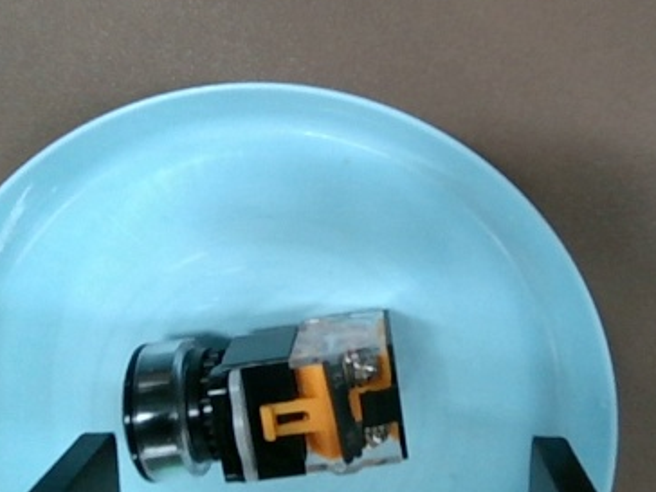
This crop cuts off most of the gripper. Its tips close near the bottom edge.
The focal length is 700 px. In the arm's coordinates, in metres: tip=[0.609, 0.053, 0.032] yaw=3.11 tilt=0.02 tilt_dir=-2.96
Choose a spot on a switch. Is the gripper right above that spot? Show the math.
Switch: pixel (273, 411)
Spot straight below the gripper: (325, 467)
Error right in the picture ≈ -0.012 m
Error up in the picture ≈ 0.014 m
Picture right, in the arm's axes = (cos(yaw), sin(yaw)) = (cos(3.11), sin(3.11)) = (-1.000, 0.032)
Picture up, in the arm's axes = (-sin(yaw), cos(yaw)) = (-0.032, -1.000)
Move = error right × picture right + error up × picture up = -0.012 × (-1.000, 0.032) + 0.014 × (-0.032, -1.000) = (0.012, -0.014) m
Target = tip + move = (0.609, 0.053) + (0.012, -0.014) = (0.621, 0.039) m
Distance to move = √(0.012² + (-0.014)²) = 0.018 m
Lined up (within 0.02 m)? 0.018 < 0.02, so yes
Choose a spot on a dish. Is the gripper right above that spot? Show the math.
Dish: pixel (255, 195)
Spot straight below the gripper: (325, 467)
Error right in the picture ≈ -0.019 m
Error up in the picture ≈ 0.064 m
Picture right, in the arm's axes = (cos(yaw), sin(yaw)) = (cos(3.11), sin(3.11)) = (-1.000, 0.032)
Picture up, in the arm's axes = (-sin(yaw), cos(yaw)) = (-0.032, -1.000)
Move = error right × picture right + error up × picture up = -0.019 × (-1.000, 0.032) + 0.064 × (-0.032, -1.000) = (0.017, -0.065) m
Target = tip + move = (0.609, 0.053) + (0.017, -0.065) = (0.626, -0.012) m
Distance to move = √(0.017² + (-0.065)²) = 0.067 m
Lined up (within 0.02 m)? 0.067 ≥ 0.02, so no
